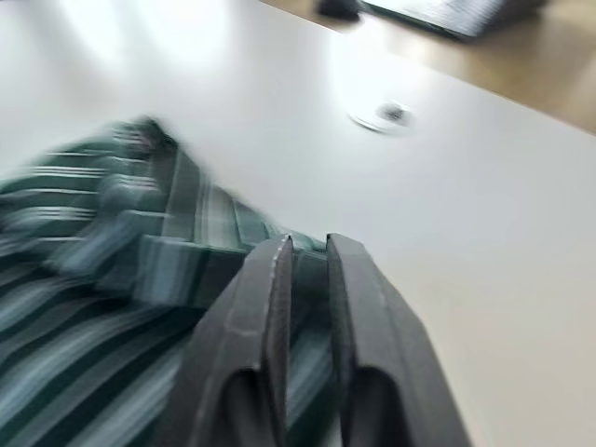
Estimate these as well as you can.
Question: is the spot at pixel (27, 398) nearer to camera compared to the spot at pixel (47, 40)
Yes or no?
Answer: yes

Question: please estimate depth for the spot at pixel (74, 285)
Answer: 158mm

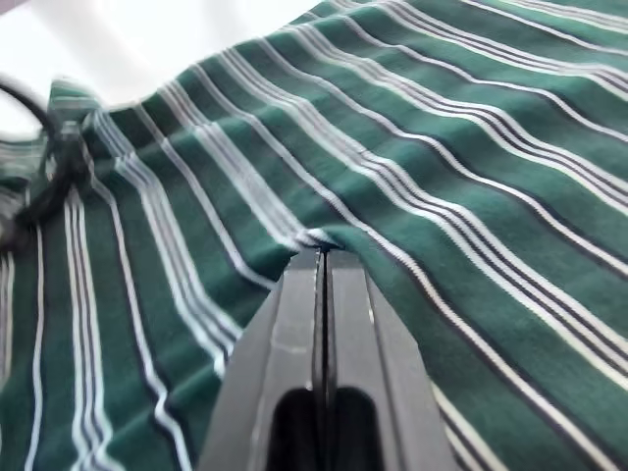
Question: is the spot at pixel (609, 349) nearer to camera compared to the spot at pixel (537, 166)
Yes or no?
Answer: yes

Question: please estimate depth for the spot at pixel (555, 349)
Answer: 82mm

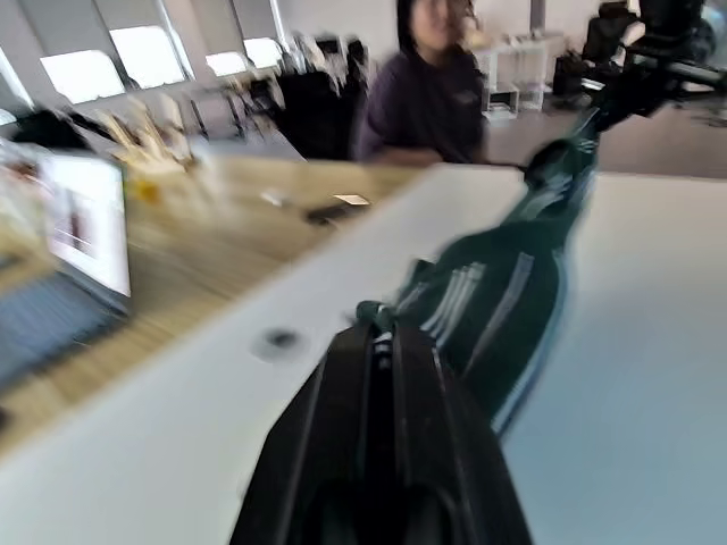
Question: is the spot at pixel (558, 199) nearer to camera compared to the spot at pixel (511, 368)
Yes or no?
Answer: no

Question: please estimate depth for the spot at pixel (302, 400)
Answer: 68mm

